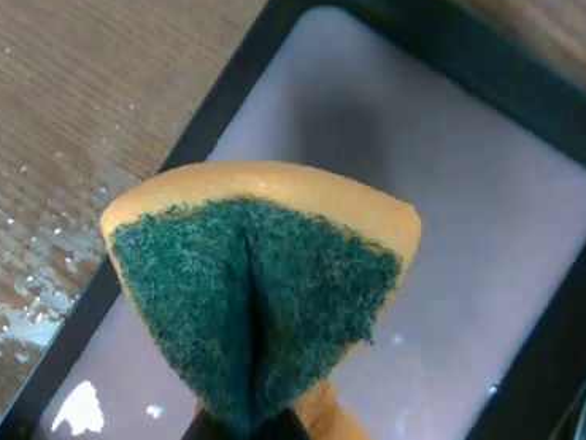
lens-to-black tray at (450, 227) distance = 24.3 cm.
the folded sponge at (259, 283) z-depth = 8.7 cm.
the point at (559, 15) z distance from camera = 25.6 cm.
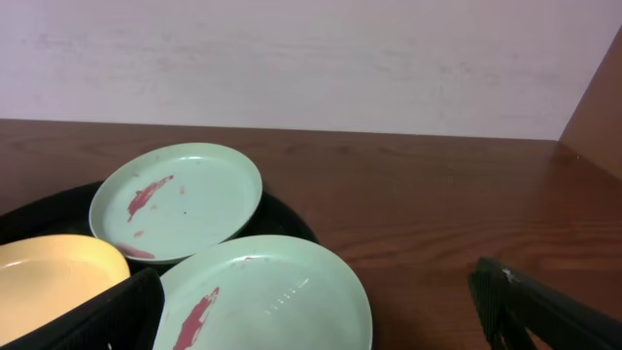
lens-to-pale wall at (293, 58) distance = 51.8 cm.
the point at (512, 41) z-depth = 50.6 cm.
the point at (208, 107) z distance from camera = 56.0 cm.
